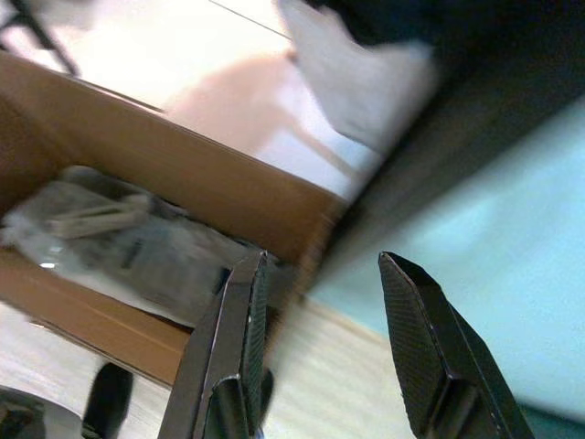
[request] Tell me whether the spot at pixel <67, 276> is closer to the camera than the spot at pixel <325, 384>. Reply YES or NO.
[reply] YES
[request] Tell me whether the spot at pixel <127, 238> is closer to the camera than the spot at pixel <224, 365>. Reply YES or NO.
[reply] NO
[request] Could you estimate how far the spot at pixel <201, 364> is from the camera (cm)?
[reply] 7.1
[request] In this picture, how far from the camera is the spot at pixel <237, 332> (cm)?
[reply] 7.6
